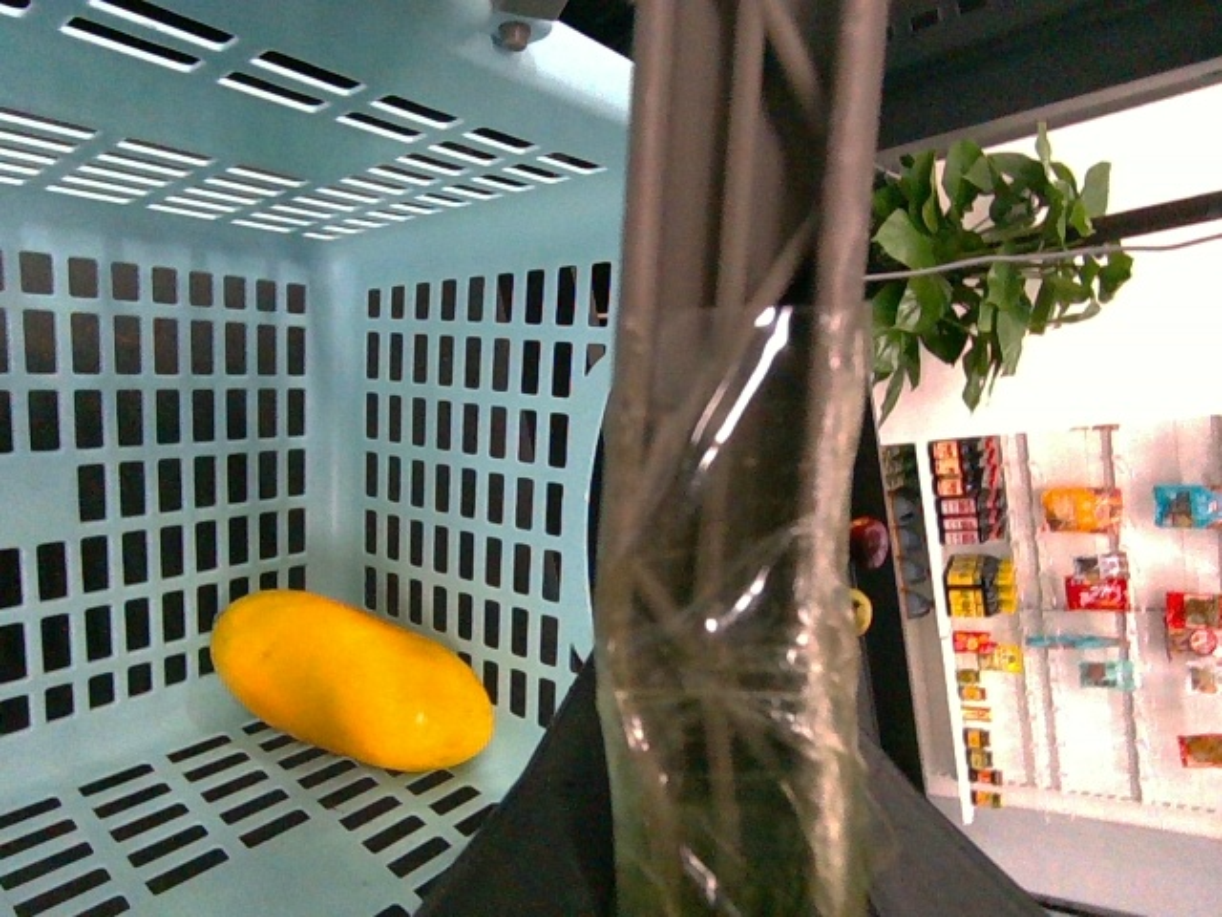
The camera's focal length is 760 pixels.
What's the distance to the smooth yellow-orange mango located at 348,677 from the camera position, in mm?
Approx. 300 millimetres
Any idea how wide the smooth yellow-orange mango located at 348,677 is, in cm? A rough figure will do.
Approx. 6 centimetres
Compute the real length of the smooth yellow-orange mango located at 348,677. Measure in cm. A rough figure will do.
Approx. 12 centimetres
